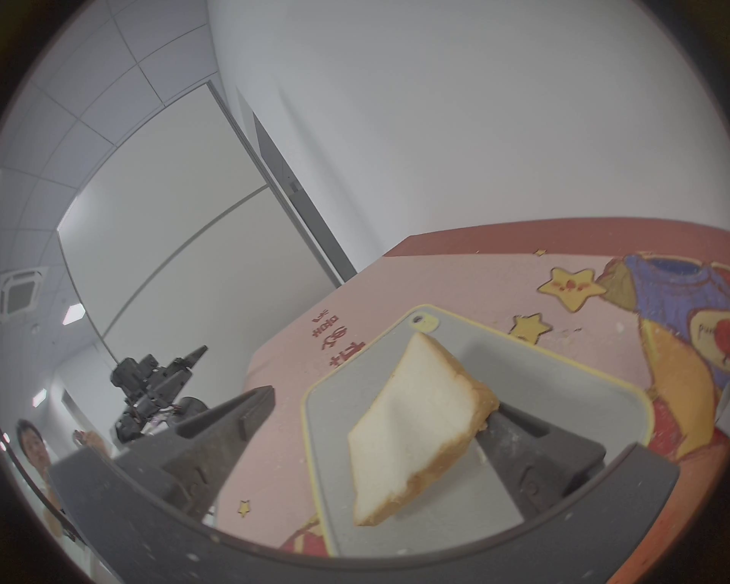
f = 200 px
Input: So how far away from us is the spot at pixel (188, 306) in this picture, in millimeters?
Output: The depth is 501 millimeters.
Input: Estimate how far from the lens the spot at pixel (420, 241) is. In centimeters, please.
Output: 45.9 centimeters or so.
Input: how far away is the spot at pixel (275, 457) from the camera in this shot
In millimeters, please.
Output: 139 millimeters from the camera.
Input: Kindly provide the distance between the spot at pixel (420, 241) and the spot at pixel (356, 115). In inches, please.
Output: Close to 16.0 inches.
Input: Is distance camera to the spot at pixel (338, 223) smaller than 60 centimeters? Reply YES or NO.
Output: NO
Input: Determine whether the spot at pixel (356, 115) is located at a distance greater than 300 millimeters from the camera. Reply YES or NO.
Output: YES
